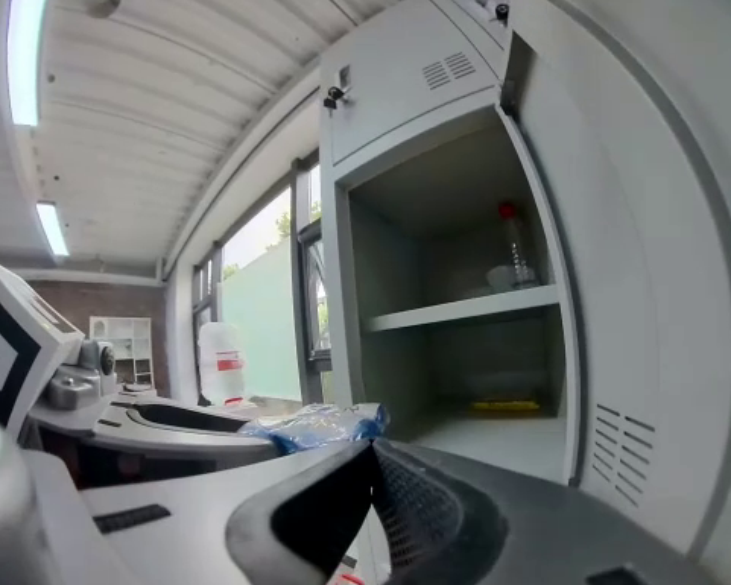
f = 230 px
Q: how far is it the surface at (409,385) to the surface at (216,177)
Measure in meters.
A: 2.332
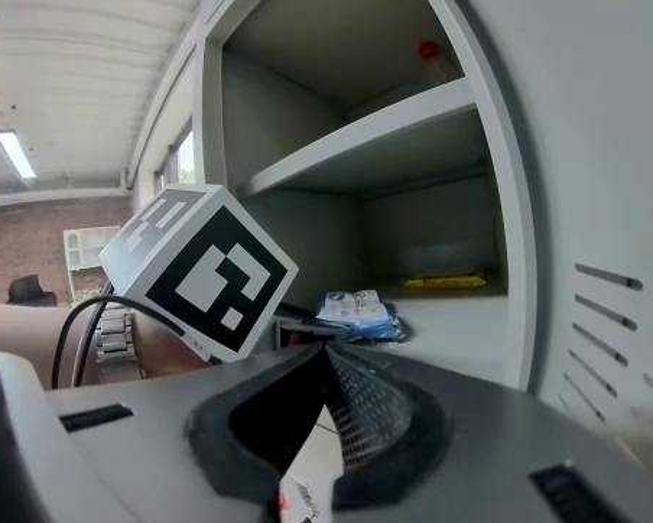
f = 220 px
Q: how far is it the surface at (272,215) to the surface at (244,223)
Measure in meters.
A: 0.205
